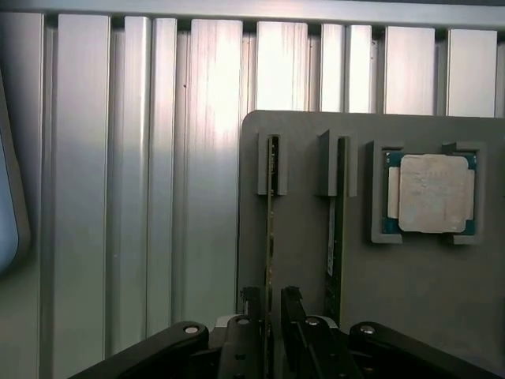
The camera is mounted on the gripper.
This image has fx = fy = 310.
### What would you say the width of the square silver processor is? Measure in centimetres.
about 3.9 cm

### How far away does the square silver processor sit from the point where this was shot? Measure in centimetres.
about 17.0 cm

